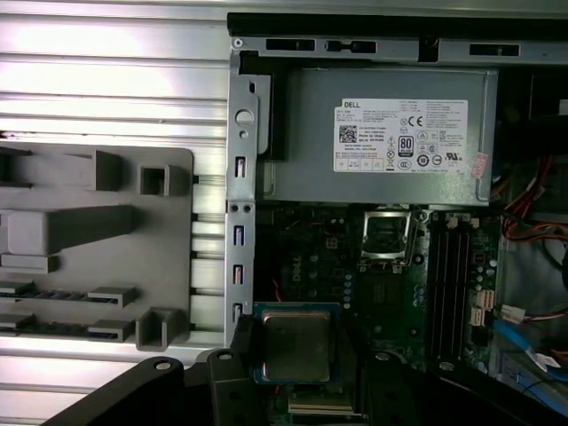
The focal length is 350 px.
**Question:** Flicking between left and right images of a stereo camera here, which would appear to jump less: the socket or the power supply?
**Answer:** the socket

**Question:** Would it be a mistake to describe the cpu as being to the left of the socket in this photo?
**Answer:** no

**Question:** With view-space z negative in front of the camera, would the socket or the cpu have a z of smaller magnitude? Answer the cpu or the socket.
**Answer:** the cpu

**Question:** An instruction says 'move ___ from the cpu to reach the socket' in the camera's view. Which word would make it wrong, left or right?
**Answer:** left

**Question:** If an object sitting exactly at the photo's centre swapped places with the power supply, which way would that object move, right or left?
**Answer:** right

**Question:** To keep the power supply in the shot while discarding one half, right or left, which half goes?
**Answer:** left

